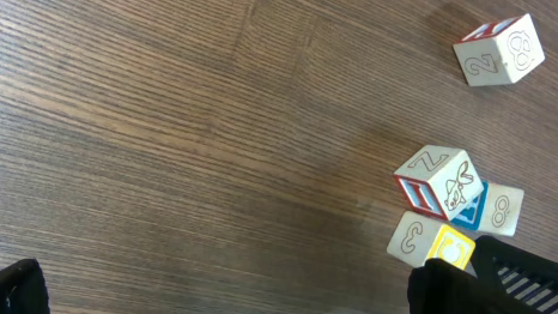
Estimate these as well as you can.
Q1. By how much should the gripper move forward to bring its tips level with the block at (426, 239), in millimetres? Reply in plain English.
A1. Depth-wise, along the approach, the block at (426, 239) lies in front of the fingers by 103 millimetres.

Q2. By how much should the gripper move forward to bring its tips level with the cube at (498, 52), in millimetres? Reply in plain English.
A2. Depth-wise, along the approach, the cube at (498, 52) lies in front of the fingers by 147 millimetres.

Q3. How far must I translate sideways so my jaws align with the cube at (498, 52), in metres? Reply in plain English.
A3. The arm's lateral step to align the jaws with the cube at (498, 52) is 0.149 metres to the right.

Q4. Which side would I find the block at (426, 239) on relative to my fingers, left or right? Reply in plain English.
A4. With respect to the fingers, the block at (426, 239) is located on the right.

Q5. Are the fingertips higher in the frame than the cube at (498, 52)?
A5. No.

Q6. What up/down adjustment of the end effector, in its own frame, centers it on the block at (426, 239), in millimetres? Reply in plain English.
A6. The up/down offset of the block at (426, 239) from the tool axis, in the gripper's frame, is 74 millimetres down.

